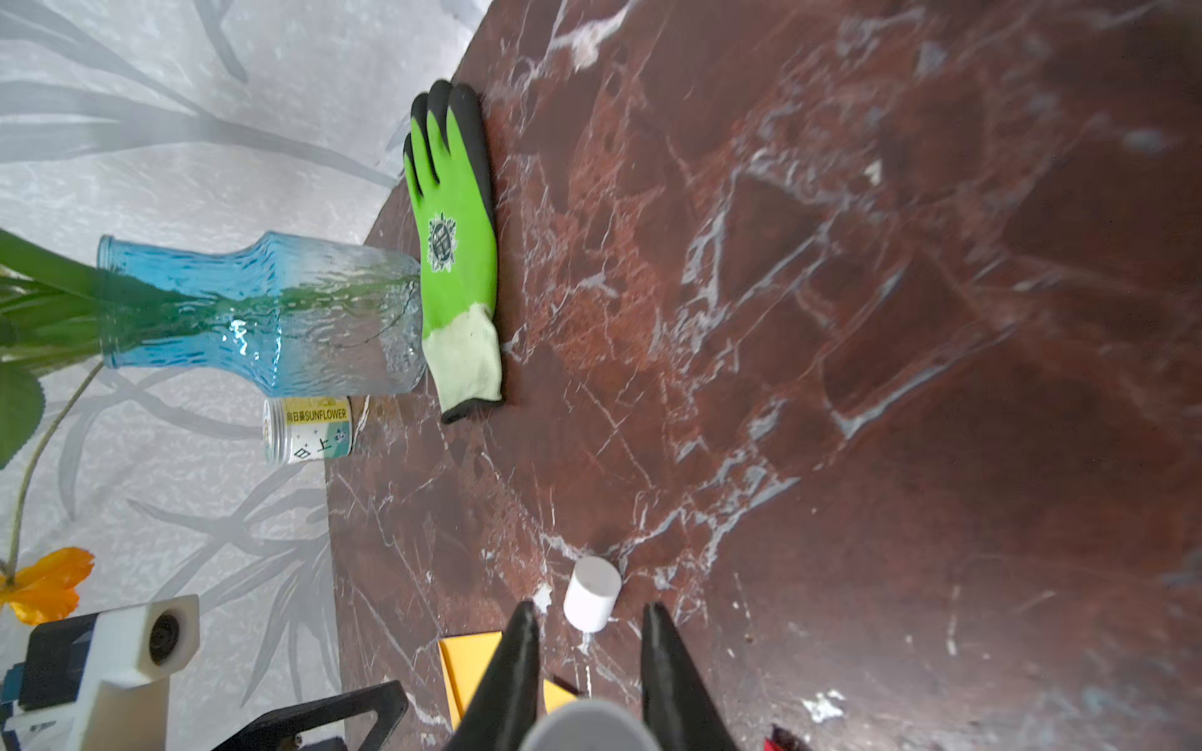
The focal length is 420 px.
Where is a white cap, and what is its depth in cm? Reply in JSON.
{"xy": [595, 585], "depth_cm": 20.2}
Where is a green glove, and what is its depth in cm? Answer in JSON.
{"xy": [444, 144], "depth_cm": 31.0}
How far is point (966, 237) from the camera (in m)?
0.118
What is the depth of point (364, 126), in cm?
41.1
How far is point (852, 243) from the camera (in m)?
0.138
